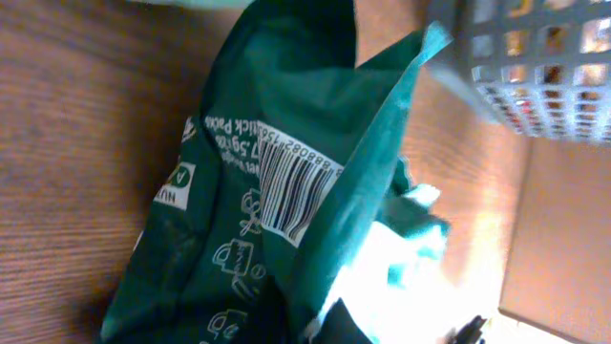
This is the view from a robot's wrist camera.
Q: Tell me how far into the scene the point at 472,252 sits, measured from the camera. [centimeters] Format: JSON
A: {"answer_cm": 55.2}
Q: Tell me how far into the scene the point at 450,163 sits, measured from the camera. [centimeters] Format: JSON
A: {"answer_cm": 38.5}
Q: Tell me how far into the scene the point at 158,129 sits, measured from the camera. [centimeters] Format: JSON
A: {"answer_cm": 12.2}
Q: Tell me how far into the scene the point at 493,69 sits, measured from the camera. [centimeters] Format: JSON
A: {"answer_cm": 25.3}
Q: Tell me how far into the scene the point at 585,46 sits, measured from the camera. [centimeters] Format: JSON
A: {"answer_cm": 20.1}
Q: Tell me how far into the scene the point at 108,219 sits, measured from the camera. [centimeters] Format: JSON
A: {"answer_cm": 11.4}
